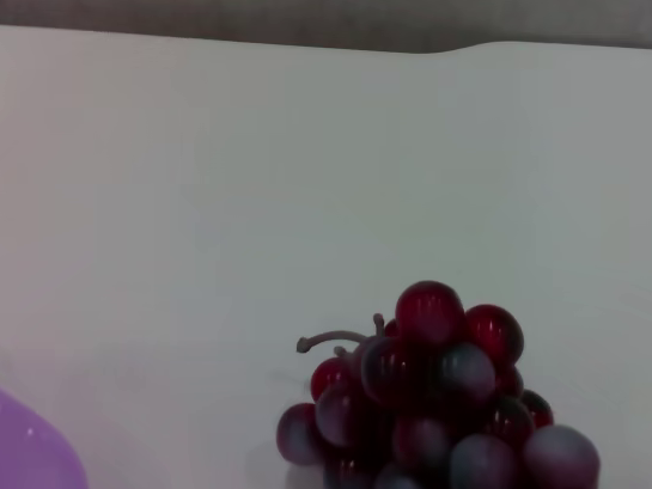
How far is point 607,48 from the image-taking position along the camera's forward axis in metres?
0.467

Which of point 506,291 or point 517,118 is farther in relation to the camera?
point 517,118

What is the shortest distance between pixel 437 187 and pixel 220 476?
0.184 metres

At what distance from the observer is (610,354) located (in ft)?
0.903

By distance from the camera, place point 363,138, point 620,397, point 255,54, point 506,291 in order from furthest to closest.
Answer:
point 255,54 > point 363,138 > point 506,291 > point 620,397

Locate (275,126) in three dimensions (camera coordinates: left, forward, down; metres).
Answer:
(0.029, 0.414, -0.068)

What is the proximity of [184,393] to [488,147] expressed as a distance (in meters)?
0.212

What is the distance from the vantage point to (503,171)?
37.0 cm

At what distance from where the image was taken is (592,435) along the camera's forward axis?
0.248 m

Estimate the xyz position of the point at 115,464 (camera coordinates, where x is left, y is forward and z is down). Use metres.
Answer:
(0.071, 0.247, 0.074)

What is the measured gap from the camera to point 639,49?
464mm

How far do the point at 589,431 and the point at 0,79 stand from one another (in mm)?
411

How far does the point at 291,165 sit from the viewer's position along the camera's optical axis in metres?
0.383

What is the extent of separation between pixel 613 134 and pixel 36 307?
11.86 inches

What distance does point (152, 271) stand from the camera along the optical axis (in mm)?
323

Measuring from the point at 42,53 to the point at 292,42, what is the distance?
0.171 metres

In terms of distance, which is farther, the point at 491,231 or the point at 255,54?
the point at 255,54

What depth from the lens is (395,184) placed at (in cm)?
36.6

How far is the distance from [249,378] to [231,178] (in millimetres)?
135

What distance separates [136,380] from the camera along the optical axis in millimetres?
275

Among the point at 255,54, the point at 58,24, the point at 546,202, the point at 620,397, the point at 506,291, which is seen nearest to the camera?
the point at 620,397

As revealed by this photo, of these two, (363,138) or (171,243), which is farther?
(363,138)

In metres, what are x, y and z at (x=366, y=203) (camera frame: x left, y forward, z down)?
(-0.020, 0.355, -0.020)
